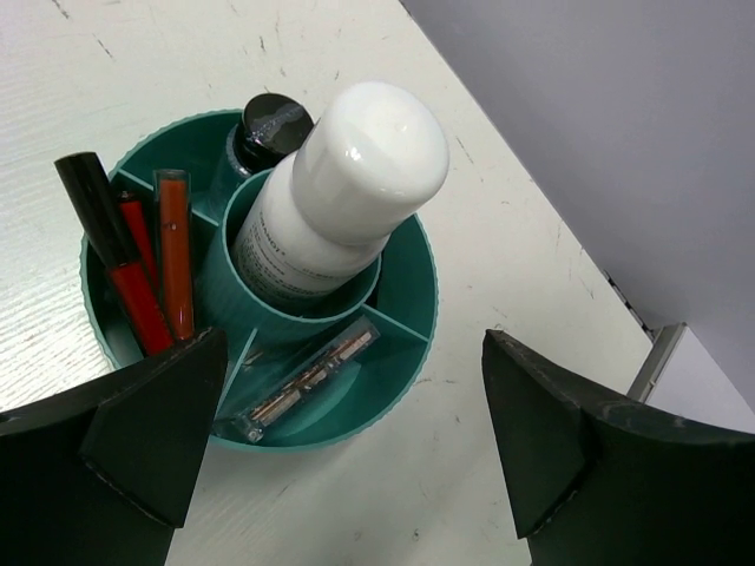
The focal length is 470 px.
Moving the teal tub at (x=412, y=294) toward the black tube at (x=274, y=124): is that a move to the left or to the right in this view? -> left
Looking from the teal tub at (x=412, y=294) in the image, is the white bottle at (x=354, y=165) up or down? -> up
Relative to the photo, should the black tube at (x=274, y=124) be pushed down or up so it arrives at the teal tub at (x=412, y=294)? -> down
To get the white bottle at (x=354, y=165) over to the teal tub at (x=412, y=294), would it have to move closer to the camera or farther from the camera? -> farther
